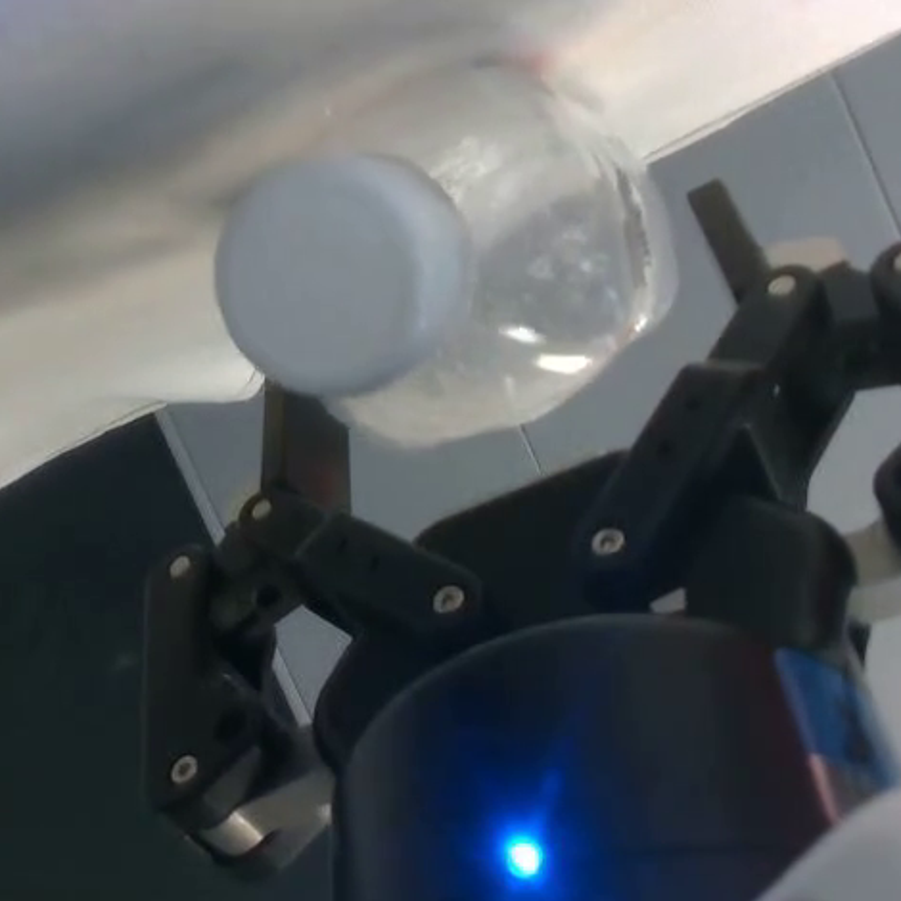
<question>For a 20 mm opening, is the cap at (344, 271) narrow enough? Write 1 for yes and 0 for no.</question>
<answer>0</answer>
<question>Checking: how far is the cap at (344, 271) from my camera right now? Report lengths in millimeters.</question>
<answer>149 mm</answer>
